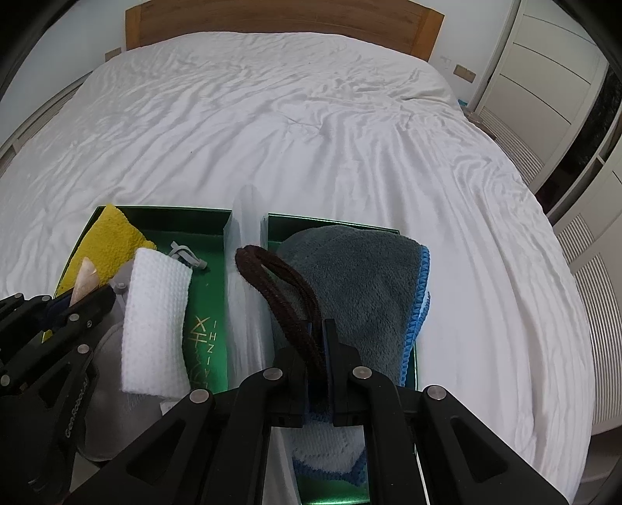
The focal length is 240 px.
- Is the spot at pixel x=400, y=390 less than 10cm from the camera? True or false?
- True.
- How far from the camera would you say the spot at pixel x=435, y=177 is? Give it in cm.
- Its depth is about 28.6cm.
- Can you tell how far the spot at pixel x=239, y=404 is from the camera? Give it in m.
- I'd say 0.061m.
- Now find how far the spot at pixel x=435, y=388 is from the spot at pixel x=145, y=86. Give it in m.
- They're about 0.853m apart.
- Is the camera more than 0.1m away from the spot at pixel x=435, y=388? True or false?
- False.
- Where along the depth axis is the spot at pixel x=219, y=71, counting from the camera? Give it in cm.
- The camera is 50.7cm from the spot at pixel x=219, y=71.
